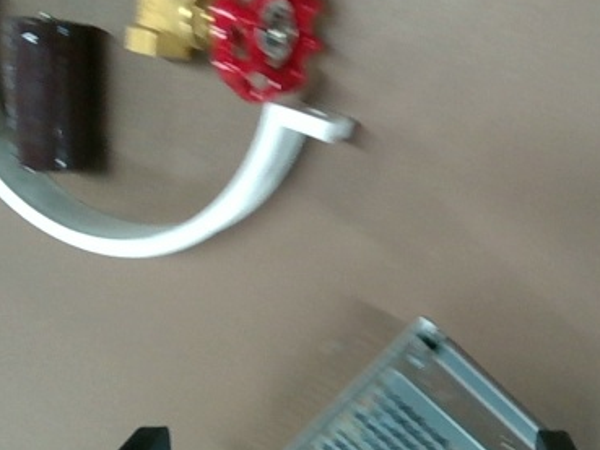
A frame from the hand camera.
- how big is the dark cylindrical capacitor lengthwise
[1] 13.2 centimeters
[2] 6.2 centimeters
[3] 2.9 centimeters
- [2]
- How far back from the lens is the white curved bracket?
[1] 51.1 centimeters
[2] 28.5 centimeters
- [2]
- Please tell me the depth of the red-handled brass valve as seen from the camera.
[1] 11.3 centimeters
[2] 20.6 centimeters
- [2]
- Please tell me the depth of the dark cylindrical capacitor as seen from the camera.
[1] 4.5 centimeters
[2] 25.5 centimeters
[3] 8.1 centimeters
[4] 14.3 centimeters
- [2]
